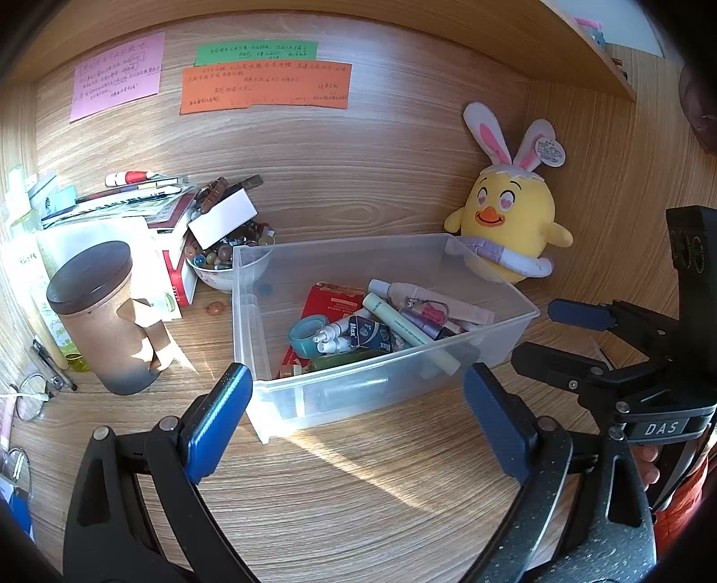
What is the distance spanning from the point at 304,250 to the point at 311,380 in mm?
157

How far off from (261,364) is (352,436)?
96 mm

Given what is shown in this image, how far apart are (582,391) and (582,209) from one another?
1.150 feet

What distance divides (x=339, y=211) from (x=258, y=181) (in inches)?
4.84

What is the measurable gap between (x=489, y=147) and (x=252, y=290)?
389mm

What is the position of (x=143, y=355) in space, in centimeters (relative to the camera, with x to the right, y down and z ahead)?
(-17.4, 5.2, 16.8)

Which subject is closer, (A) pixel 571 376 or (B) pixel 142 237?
(A) pixel 571 376

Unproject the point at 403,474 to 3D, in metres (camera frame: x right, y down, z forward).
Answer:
(0.033, 0.133, 0.167)

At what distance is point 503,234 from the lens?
1.064 ft

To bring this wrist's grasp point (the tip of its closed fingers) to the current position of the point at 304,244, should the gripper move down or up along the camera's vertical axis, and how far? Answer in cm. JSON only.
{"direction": "up", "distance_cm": 8.1}

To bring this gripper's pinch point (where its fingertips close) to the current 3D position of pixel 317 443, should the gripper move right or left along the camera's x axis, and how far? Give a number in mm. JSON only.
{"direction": "left", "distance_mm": 31}

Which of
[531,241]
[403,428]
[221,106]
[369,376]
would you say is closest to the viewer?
[369,376]

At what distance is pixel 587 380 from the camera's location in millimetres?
89

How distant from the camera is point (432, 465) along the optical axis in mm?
174

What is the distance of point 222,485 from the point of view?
0.141 metres

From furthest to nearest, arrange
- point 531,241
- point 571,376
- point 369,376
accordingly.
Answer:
point 531,241 > point 369,376 > point 571,376

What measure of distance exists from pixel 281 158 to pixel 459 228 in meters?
0.298

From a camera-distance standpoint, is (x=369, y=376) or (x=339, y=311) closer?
(x=369, y=376)

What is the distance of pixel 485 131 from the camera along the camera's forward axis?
331 millimetres

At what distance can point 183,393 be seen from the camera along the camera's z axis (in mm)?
194

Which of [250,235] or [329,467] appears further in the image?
[250,235]

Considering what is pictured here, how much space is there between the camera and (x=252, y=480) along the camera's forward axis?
0.149 meters

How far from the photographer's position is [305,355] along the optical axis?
0.216 m

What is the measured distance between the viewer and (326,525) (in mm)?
131

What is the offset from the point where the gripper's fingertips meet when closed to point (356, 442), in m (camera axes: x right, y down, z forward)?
(-0.001, 0.079, 0.056)

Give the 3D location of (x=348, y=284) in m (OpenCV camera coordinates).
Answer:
(-0.012, -0.008, 0.319)

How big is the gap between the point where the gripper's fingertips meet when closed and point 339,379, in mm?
32
